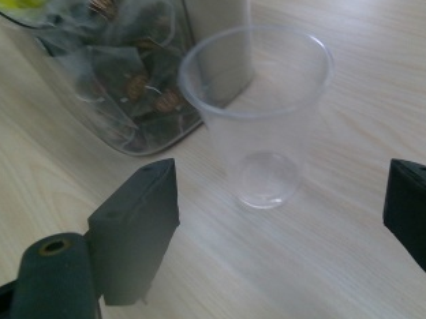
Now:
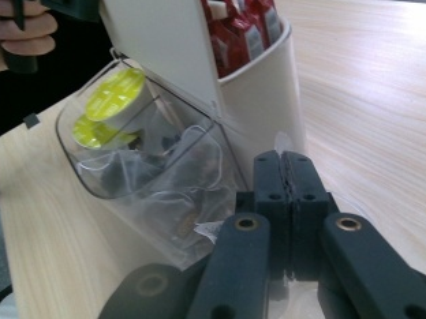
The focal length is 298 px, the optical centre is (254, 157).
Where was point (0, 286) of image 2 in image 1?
out of view
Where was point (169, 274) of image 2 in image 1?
on the gripper
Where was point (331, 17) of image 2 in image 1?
out of view
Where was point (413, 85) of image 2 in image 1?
[344, 9]
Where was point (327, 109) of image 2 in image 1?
[268, 26]
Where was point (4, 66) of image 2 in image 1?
out of view
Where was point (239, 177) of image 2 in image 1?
[190, 43]
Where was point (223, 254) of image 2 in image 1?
on the gripper
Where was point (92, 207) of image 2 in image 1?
[14, 113]
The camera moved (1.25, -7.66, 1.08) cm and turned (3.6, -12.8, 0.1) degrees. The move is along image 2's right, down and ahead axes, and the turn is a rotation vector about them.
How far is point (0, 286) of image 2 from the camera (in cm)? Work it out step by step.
In image 1: out of view, so can't triangulate
Estimated depth ≈ 113.2 cm
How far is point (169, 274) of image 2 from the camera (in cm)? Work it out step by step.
In image 1: it moves with the camera, so can't triangulate
Estimated depth ≈ 5.9 cm
